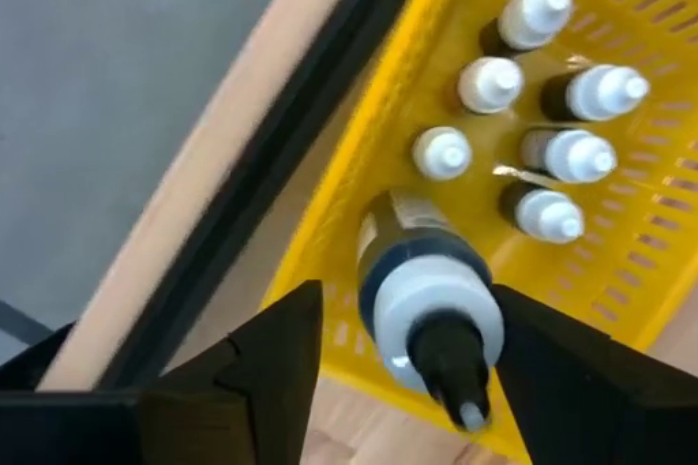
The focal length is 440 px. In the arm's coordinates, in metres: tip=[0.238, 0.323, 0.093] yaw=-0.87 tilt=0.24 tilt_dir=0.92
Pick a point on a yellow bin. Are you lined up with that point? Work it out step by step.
Yellow bin: at (689, 179)
Spot straight below the gripper: (405, 300)
Offset right in the image ~ 0.095 m
Offset up in the image ~ 0.029 m
Image right, in the arm's axes = (cos(yaw), sin(yaw)) = (cos(-0.87), sin(-0.87)) = (0.645, -0.764)
Image up, in the arm's axes = (-sin(yaw), cos(yaw)) = (0.764, 0.645)
Move = offset right * image right + offset up * image up = 0.095 * (0.645, -0.764) + 0.029 * (0.764, 0.645) = (0.083, -0.054) m
New position = tip + move = (0.238, 0.323) + (0.083, -0.054) = (0.321, 0.269) m
Distance to move = sqrt(0.083**2 + (-0.054)**2) = 0.099 m
Lined up (within 0.02 m)? 0.099 >= 0.02, so no
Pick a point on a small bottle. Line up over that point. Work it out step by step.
Small bottle: at (423, 295)
Spot straight below the gripper: (405, 300)
Offset right in the image ~ 0.003 m
Offset up in the image ~ 0.007 m
Image right, in the arm's axes = (cos(yaw), sin(yaw)) = (cos(-0.87), sin(-0.87)) = (0.645, -0.764)
Image up, in the arm's axes = (-sin(yaw), cos(yaw)) = (0.764, 0.645)
Move = offset right * image right + offset up * image up = 0.003 * (0.645, -0.764) + 0.007 * (0.764, 0.645) = (0.007, 0.002) m
New position = tip + move = (0.238, 0.323) + (0.007, 0.002) = (0.245, 0.325) m
Distance to move = sqrt(0.007**2 + 0.002**2) = 0.007 m
Lined up before the move (within 0.02 m)? 0.007 < 0.02, so yes
